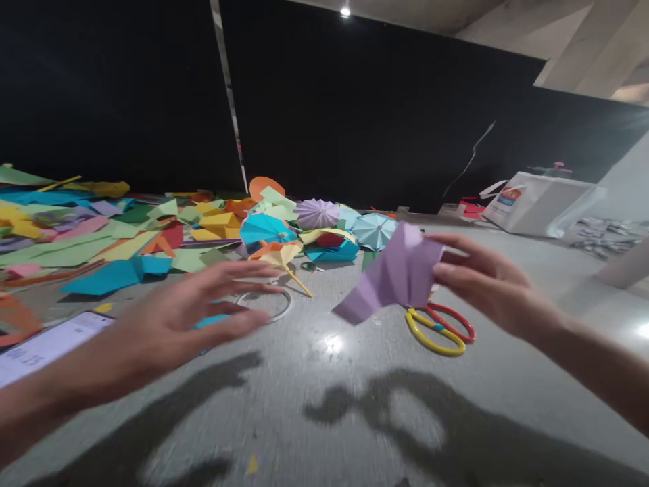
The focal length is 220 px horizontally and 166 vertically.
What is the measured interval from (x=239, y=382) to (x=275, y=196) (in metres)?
0.489

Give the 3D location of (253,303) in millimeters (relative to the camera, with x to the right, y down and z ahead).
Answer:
(-112, 128, 372)

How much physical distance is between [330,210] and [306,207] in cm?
6.7

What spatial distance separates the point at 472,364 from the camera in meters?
0.285

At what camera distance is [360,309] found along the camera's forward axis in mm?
201

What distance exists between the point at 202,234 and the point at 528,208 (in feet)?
3.350

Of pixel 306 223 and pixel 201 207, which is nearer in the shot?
pixel 306 223

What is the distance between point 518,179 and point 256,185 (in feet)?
2.973

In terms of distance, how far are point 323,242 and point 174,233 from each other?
0.354 metres

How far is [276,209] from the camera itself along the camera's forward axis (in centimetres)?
55.1

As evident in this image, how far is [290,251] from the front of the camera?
1.293ft

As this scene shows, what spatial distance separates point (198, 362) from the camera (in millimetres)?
280

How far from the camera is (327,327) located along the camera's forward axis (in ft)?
1.092

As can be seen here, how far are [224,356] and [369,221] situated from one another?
43.7 cm

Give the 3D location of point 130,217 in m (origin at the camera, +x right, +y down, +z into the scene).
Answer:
(-0.491, -0.090, 0.620)

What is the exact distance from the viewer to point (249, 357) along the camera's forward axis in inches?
11.36

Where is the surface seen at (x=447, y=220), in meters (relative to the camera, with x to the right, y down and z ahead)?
(0.499, -0.127, 0.835)

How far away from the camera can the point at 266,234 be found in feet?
1.432

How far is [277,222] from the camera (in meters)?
0.489
